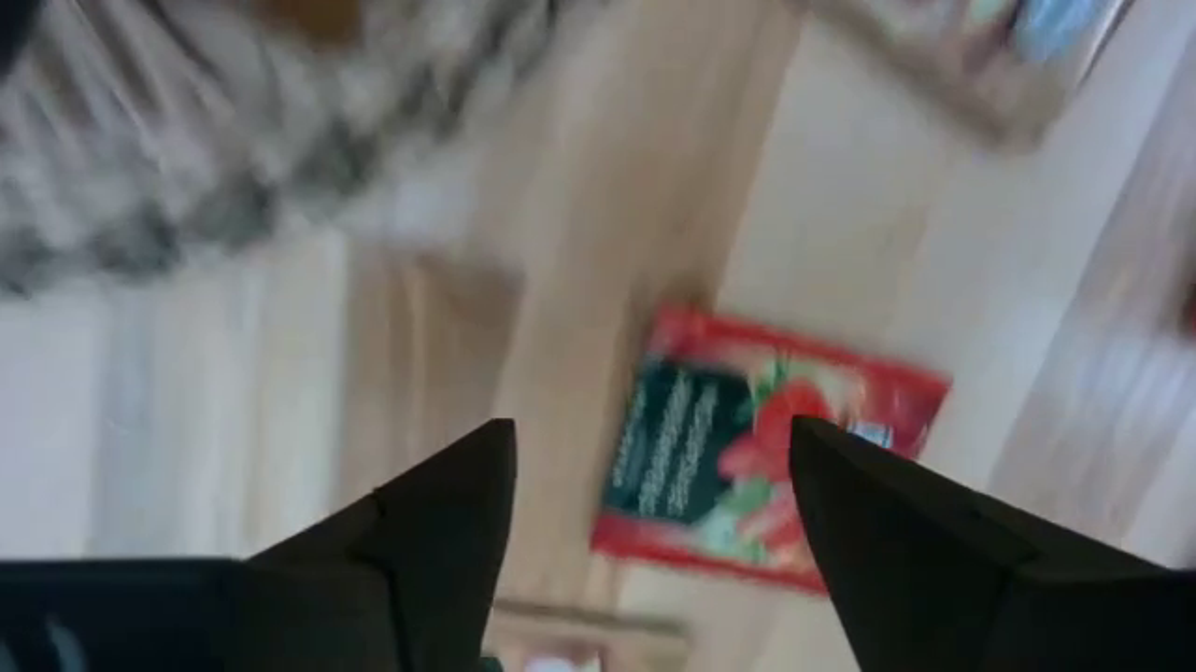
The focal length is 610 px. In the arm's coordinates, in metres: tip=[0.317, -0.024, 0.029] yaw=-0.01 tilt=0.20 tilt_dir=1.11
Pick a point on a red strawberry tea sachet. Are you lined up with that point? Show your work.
Red strawberry tea sachet: at (699, 506)
Going straight down, the gripper lands at: (631, 398)
Error right in the picture ≈ 0.018 m
Error up in the picture ≈ -0.029 m
Picture right, in the arm's axes = (cos(yaw), sin(yaw)) = (cos(-0.01), sin(-0.01)) = (1.000, -0.010)
Picture up, in the arm's axes = (-sin(yaw), cos(yaw)) = (0.010, 1.000)
Move = error right * picture right + error up * picture up = 0.018 * (1.000, -0.010) + (-0.029) * (0.010, 1.000) = (0.018, -0.029) m
Target = tip + move = (0.317, -0.024) + (0.018, -0.029) = (0.335, -0.053) m
Distance to move = sqrt(0.018^2 + (-0.029)^2) = 0.034 m
Lined up (within 0.02 m)? 0.034 >= 0.02, so no
